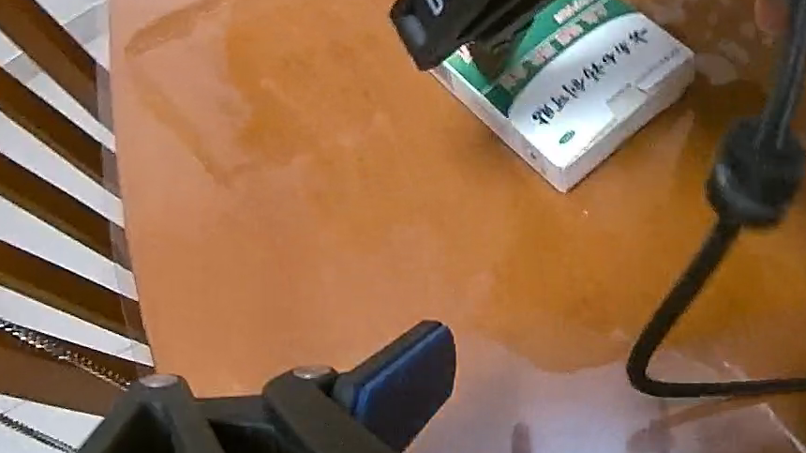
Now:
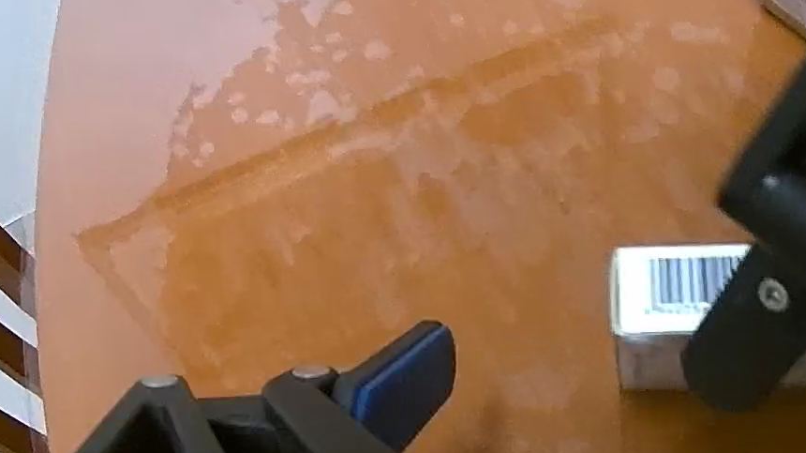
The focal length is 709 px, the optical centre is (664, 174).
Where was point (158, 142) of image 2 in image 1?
out of view
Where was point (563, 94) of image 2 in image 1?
out of view
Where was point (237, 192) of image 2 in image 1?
out of view
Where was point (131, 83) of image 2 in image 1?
out of view
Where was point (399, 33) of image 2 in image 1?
out of view
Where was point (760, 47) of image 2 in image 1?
out of view
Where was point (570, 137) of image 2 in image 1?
out of view
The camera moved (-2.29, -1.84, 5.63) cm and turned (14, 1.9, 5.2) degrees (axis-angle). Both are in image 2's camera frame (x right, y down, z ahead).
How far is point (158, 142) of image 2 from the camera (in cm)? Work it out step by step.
Same point in image 1: out of view, so can't triangulate
Estimated depth ≈ 25.5 cm
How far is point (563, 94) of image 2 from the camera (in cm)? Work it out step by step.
Same point in image 1: out of view, so can't triangulate
Estimated depth ≈ 28.2 cm
